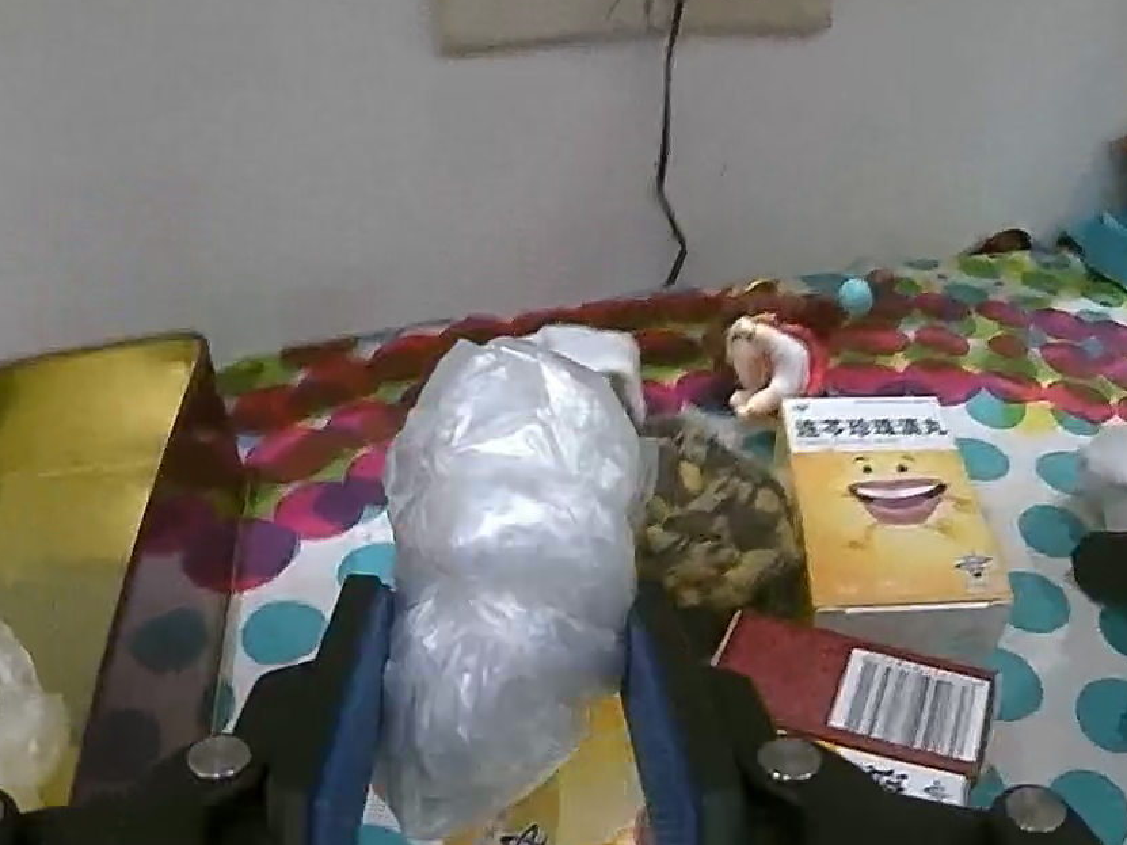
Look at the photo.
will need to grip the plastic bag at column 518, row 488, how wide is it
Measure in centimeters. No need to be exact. About 3 cm, judging by the image.
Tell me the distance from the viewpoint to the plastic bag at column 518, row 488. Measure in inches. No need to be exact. Depth: 4 in.
